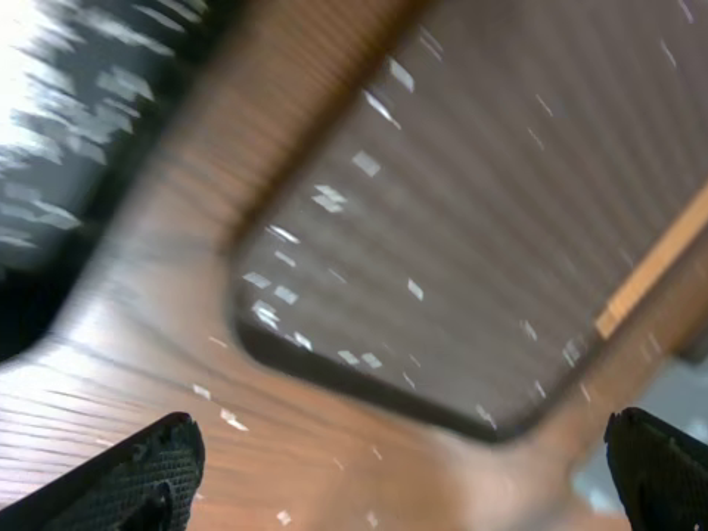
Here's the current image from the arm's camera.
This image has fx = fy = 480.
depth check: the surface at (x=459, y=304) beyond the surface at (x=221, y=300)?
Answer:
Yes.
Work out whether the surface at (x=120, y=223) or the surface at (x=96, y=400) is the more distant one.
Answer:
surface at (x=96, y=400)
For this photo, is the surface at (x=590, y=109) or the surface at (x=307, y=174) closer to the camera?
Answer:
surface at (x=307, y=174)
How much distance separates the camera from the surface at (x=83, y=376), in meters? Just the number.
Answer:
0.219
